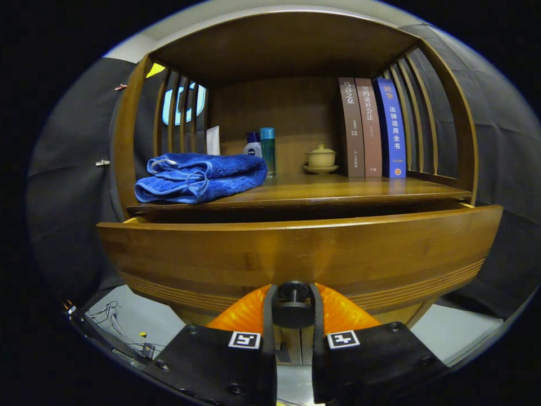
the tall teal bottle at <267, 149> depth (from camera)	44cm.
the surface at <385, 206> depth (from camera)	17cm.
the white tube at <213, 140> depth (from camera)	46cm.
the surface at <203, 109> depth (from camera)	48cm.
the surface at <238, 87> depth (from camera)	48cm.
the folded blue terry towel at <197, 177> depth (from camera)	23cm.
